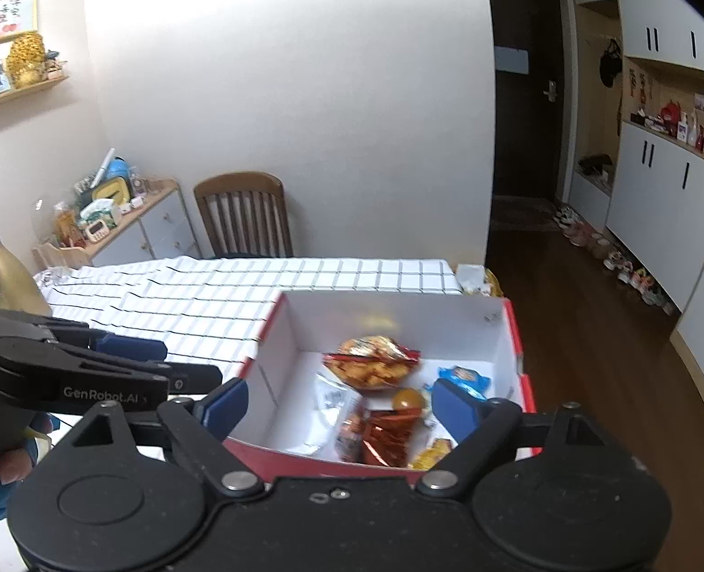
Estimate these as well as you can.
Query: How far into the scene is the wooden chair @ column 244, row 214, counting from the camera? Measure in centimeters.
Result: Approx. 133.3 cm.
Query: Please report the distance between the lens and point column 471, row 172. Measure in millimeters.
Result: Approx. 1173 mm.
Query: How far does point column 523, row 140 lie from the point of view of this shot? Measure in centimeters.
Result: Approx. 239.8 cm.
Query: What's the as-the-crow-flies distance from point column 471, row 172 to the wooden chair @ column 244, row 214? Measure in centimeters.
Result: Approx. 91.3 cm.
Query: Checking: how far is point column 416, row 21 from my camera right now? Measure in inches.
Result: Approx. 34.2 in.
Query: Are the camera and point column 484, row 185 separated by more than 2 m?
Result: No.
